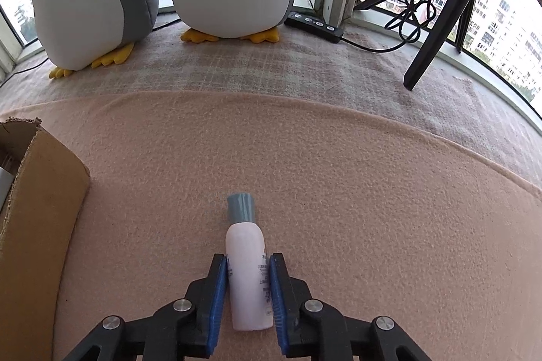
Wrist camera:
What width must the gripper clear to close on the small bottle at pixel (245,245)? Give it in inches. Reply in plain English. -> Something like 0.7 inches.
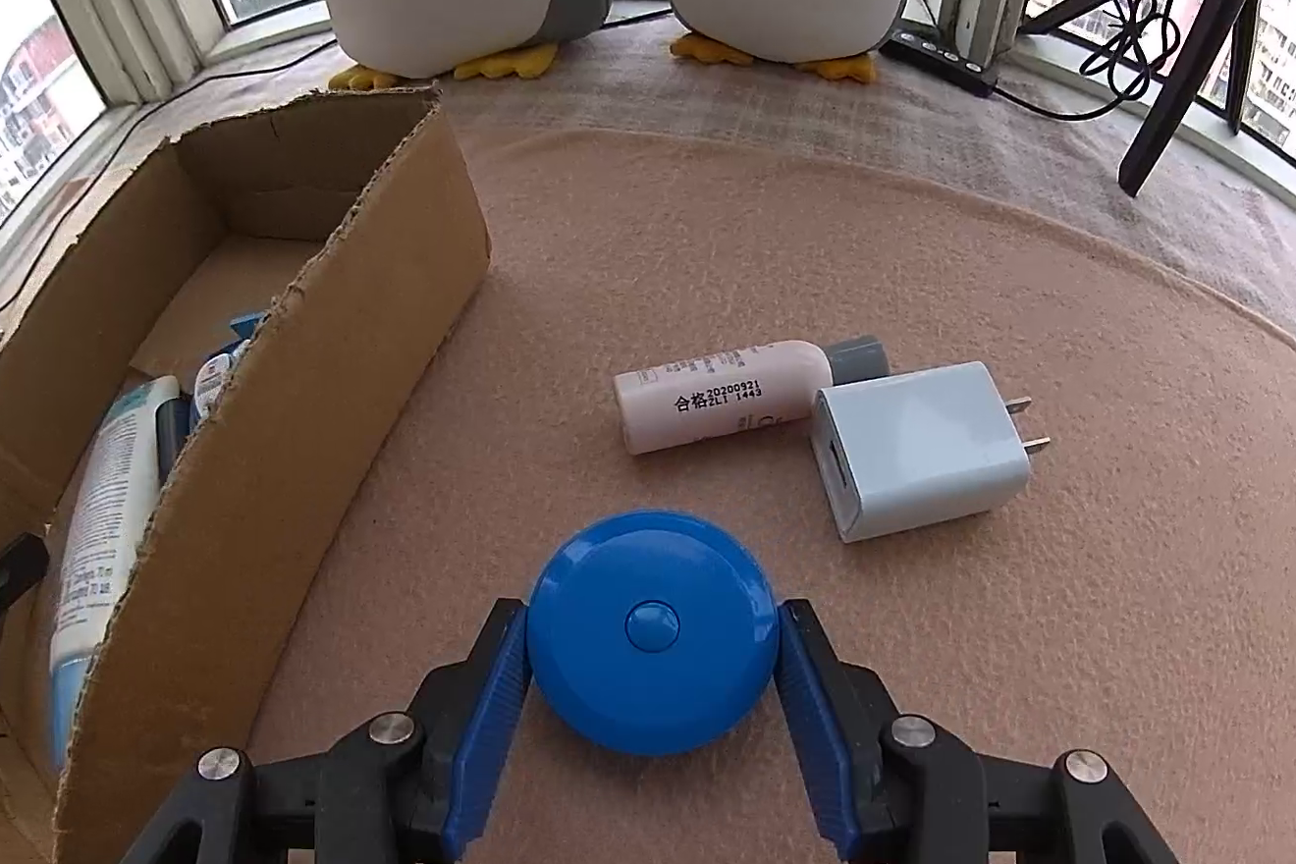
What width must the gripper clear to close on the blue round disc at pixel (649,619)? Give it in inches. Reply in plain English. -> Something like 1.9 inches.
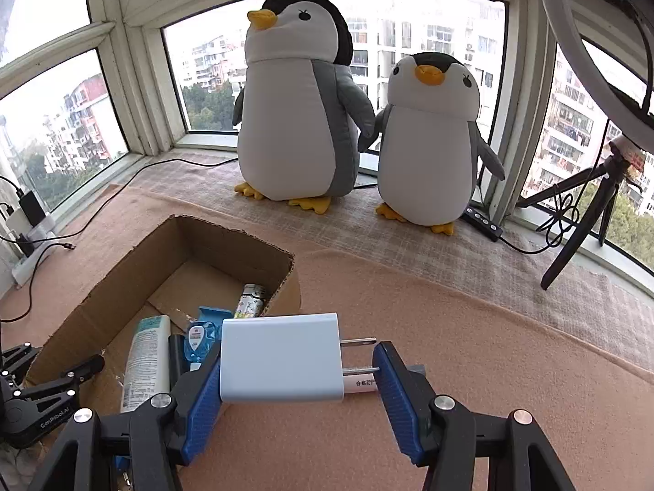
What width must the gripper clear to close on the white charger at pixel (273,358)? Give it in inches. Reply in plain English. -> Something like 1.8 inches.
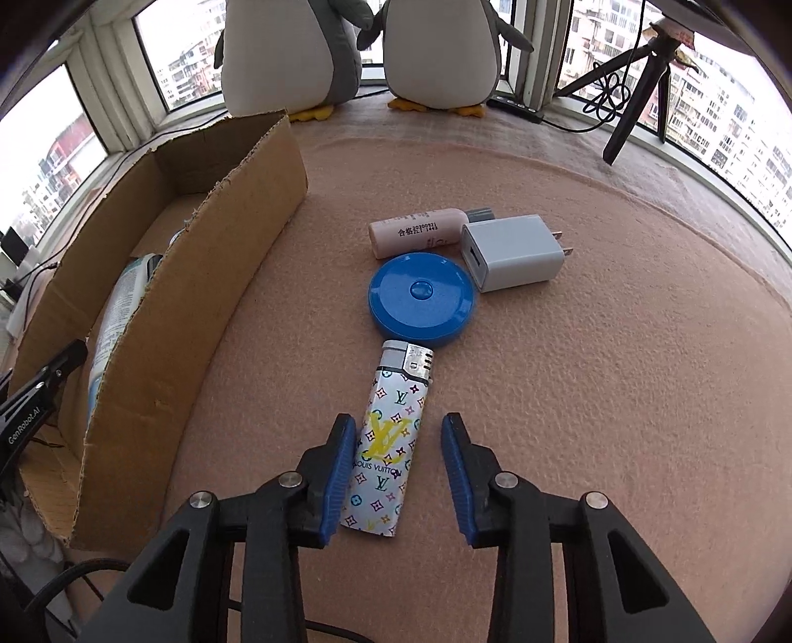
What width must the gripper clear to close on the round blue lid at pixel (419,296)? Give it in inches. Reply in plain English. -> Something like 1.9 inches.
